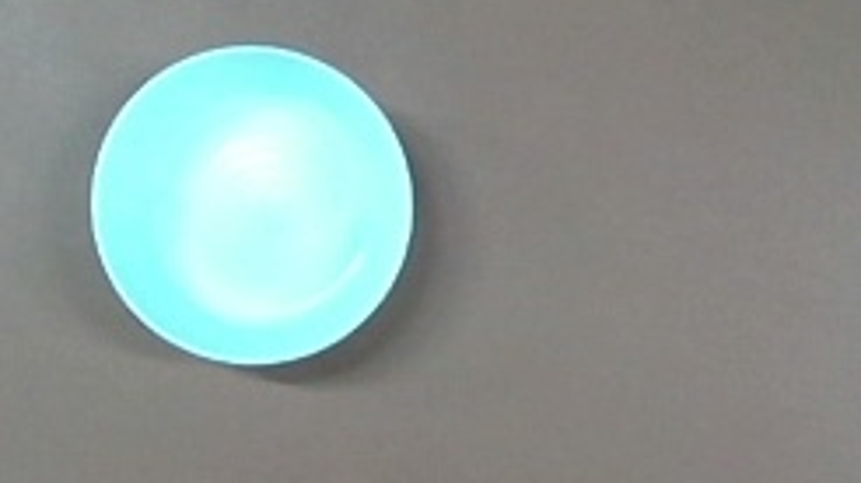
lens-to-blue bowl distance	54.1 centimeters
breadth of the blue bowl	12.3 centimeters
